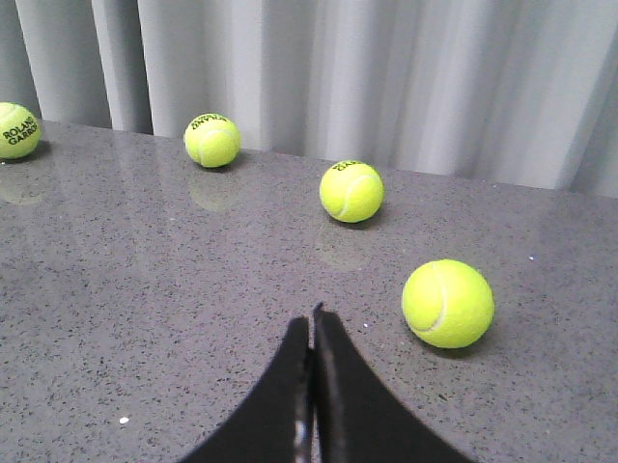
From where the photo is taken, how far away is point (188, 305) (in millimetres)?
397

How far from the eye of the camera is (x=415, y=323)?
35.8cm

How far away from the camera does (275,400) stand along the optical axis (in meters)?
0.077

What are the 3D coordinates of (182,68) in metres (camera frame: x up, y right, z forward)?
(0.206, -0.167, 0.651)

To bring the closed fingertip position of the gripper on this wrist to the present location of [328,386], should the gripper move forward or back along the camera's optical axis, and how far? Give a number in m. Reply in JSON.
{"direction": "back", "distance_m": 0.034}

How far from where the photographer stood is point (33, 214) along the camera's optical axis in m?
0.499

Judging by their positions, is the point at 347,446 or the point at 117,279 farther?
the point at 117,279

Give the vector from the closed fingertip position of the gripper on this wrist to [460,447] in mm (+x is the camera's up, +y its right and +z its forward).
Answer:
(-112, 95, 188)

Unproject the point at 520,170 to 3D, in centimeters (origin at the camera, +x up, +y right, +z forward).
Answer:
(6.6, 28.4, 63.3)

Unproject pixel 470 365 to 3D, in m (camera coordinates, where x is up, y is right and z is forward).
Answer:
(-0.109, 0.124, 0.360)

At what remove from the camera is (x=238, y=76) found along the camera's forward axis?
62.9cm

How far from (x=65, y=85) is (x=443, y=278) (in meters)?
0.615

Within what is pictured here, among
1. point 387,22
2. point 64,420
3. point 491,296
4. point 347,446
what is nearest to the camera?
point 347,446

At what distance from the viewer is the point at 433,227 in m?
0.521

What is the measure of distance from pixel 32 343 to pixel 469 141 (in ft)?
1.744

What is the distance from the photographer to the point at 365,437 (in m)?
0.066

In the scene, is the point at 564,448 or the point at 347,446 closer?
the point at 347,446

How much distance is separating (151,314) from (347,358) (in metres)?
0.327

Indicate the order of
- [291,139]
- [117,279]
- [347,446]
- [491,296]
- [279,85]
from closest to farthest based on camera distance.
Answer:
1. [347,446]
2. [491,296]
3. [117,279]
4. [279,85]
5. [291,139]

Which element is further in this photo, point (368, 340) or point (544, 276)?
point (544, 276)

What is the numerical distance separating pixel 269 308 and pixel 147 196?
231mm

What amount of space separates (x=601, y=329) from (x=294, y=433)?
42.0cm

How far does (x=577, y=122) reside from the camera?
56.9 centimetres

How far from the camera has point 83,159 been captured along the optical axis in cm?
60.9

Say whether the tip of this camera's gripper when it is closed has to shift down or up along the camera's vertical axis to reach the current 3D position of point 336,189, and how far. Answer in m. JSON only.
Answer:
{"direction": "up", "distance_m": 0.063}

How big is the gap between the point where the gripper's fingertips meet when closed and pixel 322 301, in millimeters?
296

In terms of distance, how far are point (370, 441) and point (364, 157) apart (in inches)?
24.07
